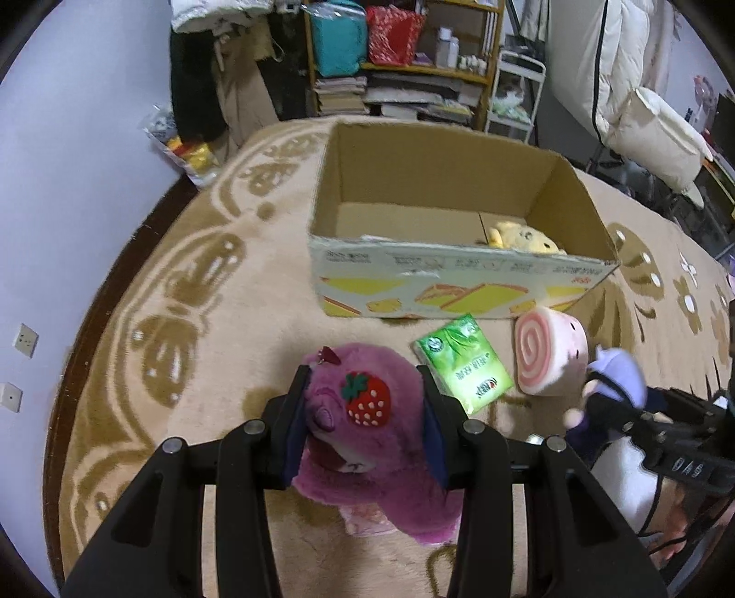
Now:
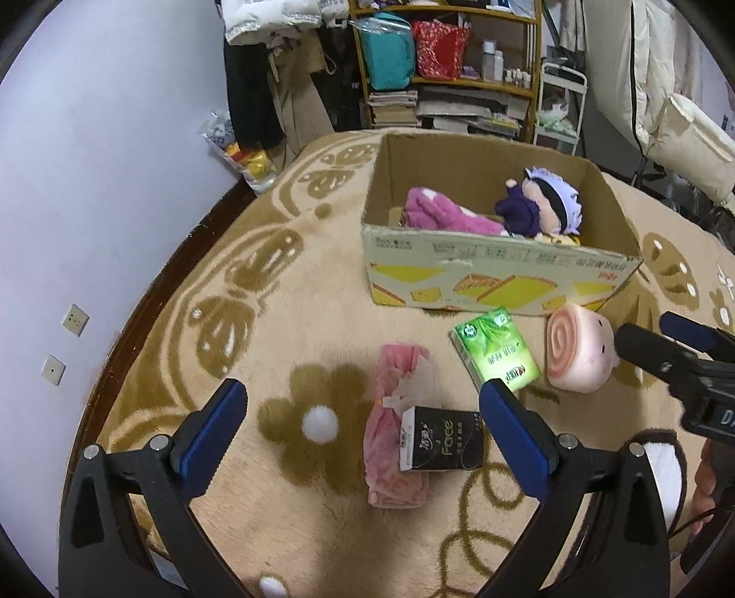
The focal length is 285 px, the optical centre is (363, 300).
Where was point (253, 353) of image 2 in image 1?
[201, 379]
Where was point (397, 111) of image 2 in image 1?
[344, 98]
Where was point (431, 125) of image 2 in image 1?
[379, 112]
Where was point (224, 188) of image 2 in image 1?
[167, 185]
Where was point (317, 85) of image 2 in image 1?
[262, 73]
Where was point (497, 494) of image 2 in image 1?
hidden
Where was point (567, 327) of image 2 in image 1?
[538, 332]
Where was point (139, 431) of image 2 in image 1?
[100, 469]
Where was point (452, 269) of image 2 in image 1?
[415, 280]
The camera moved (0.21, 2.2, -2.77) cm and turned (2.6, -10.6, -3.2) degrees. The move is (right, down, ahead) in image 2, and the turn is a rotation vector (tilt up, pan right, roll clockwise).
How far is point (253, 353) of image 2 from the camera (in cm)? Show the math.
Same point in image 1: (201, 379)
Lens distortion: too large to triangulate
Estimated depth ≈ 27.1 cm
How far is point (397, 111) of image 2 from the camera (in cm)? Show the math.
Same point in image 1: (344, 98)
Lens distortion: too large to triangulate
Estimated depth ≈ 95.3 cm
